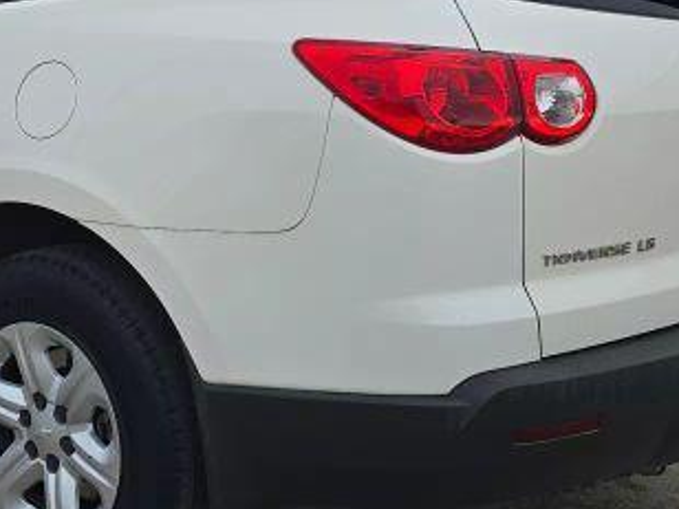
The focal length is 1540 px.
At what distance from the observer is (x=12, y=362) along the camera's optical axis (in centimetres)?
326

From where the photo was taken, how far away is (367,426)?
2795 millimetres

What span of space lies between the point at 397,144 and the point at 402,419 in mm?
486

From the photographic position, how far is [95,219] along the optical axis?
2.96m

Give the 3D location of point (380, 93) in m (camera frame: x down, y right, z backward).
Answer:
(-0.28, 0.07, -2.72)

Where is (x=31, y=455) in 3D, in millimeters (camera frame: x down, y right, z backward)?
(427, -649, -3219)

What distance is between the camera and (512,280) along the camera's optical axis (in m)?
2.78

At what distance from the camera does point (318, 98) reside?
274cm

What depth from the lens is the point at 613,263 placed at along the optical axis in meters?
2.95

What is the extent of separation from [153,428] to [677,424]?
982 millimetres

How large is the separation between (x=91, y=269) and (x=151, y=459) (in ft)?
1.28

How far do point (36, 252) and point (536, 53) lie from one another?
42.5 inches

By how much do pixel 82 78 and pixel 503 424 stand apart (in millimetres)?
1040

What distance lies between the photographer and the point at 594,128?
285 cm

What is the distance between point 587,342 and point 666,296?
245 millimetres

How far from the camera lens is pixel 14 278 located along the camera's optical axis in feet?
10.3

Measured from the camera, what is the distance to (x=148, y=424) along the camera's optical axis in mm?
2945

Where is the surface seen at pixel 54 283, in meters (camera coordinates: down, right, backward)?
(0.06, -0.57, -3.05)
